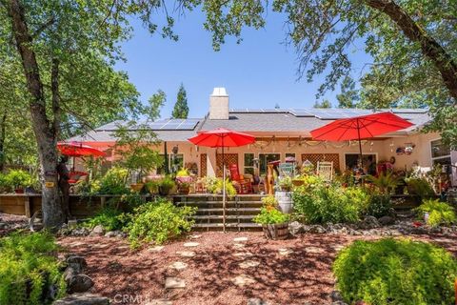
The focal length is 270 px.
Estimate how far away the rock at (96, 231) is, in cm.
658.2
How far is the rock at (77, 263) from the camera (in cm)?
421.5
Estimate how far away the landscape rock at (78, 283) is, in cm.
347.5
